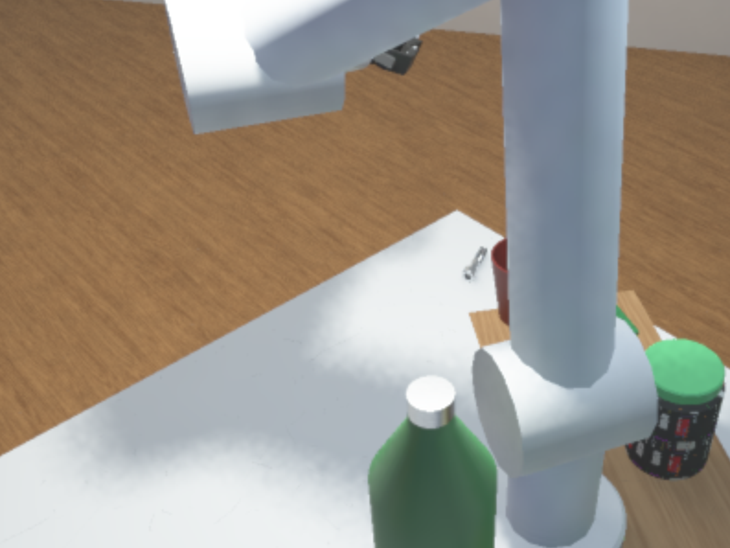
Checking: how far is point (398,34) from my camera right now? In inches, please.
Point (398,34) is at a depth of 24.2 in.

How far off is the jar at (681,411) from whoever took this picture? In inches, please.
The jar at (681,411) sits 31.6 in from the camera.

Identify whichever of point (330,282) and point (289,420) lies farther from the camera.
Comparing point (289,420) and point (330,282), the more distant object is point (330,282).

